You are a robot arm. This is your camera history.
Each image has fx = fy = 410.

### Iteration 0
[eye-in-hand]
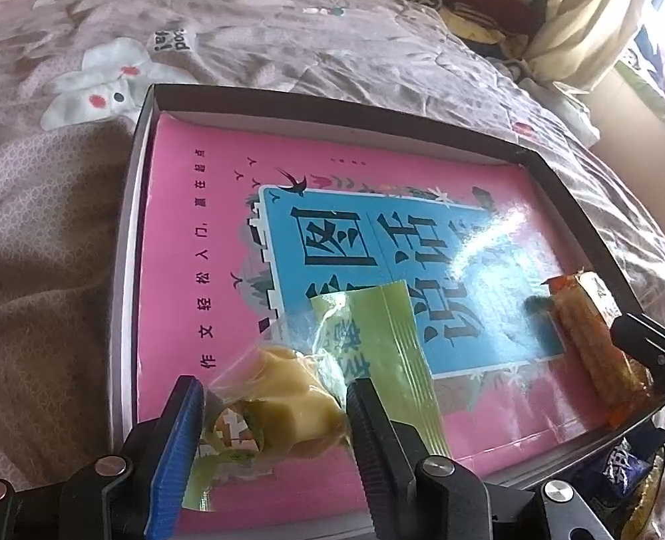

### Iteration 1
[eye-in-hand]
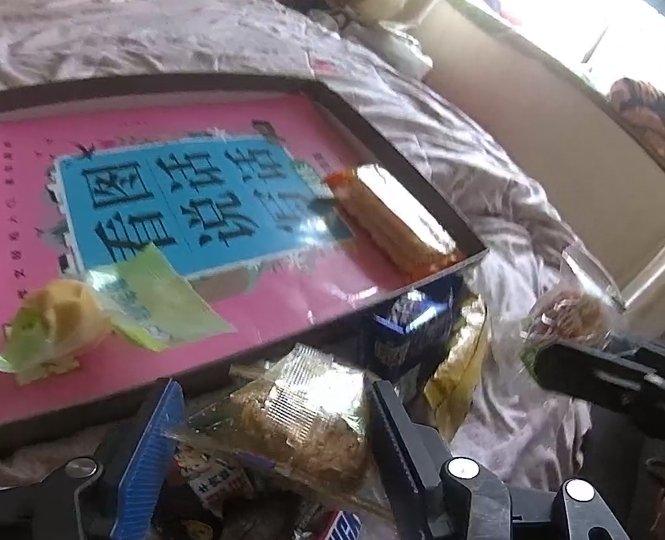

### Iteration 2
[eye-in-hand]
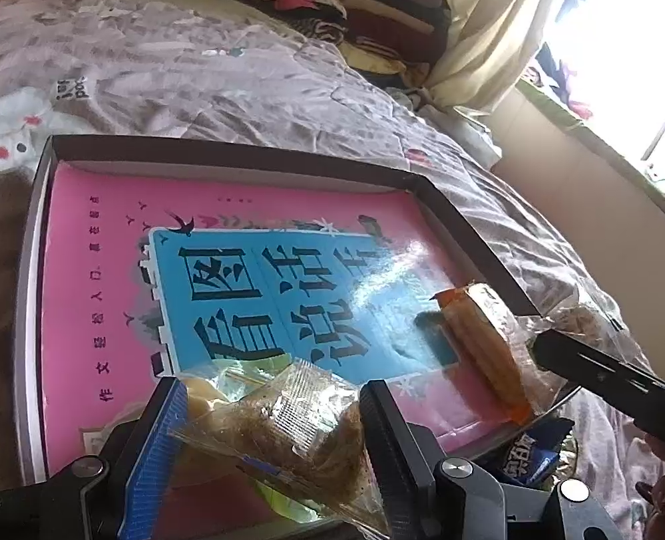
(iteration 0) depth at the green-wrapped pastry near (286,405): 10.3 cm
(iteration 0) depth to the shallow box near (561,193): 29.3 cm
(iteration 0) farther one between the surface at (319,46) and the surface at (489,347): the surface at (319,46)
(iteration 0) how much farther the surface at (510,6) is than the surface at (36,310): 131.8 cm
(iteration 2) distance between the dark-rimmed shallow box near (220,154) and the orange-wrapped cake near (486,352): 21.3 cm
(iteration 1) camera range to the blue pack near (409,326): 17.5 cm
